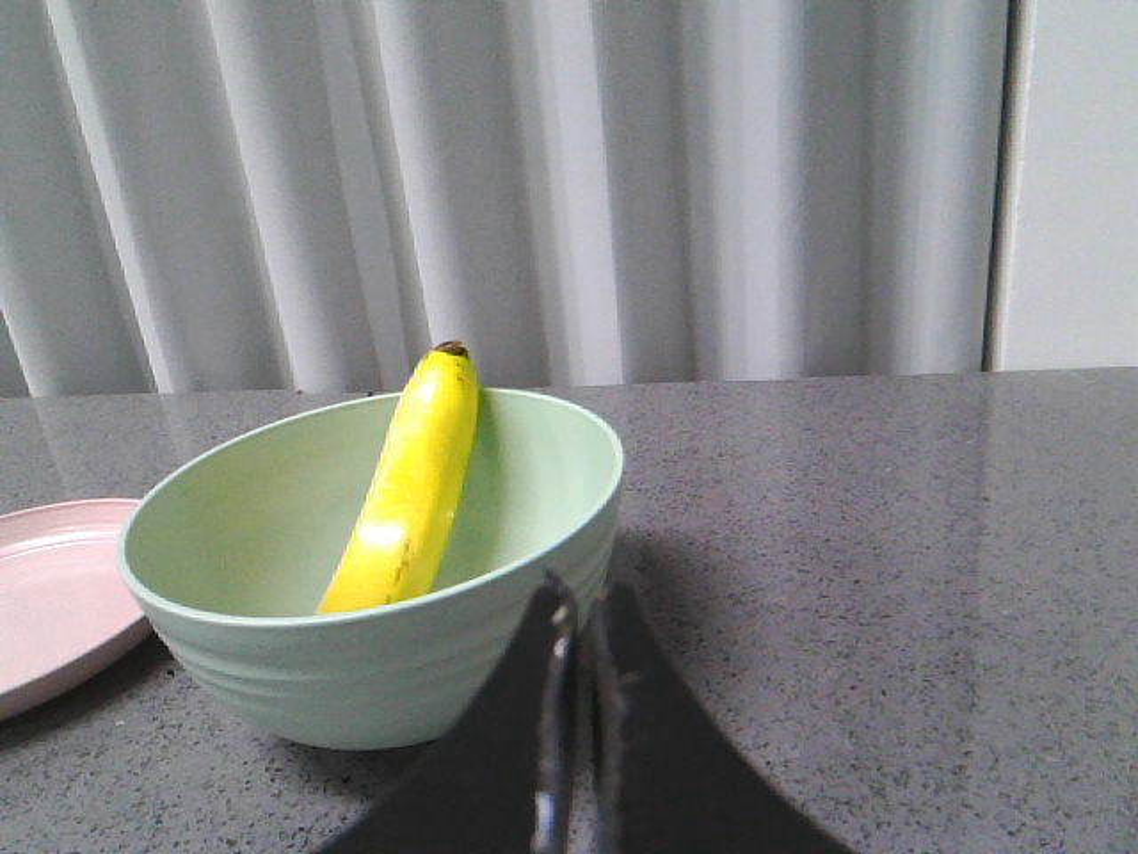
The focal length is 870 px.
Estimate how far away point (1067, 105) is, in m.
0.579
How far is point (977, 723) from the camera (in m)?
0.330
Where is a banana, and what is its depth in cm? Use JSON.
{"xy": [411, 490], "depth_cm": 38.8}
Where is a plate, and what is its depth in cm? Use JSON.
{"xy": [45, 598], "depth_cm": 47.3}
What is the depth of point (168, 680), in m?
0.401
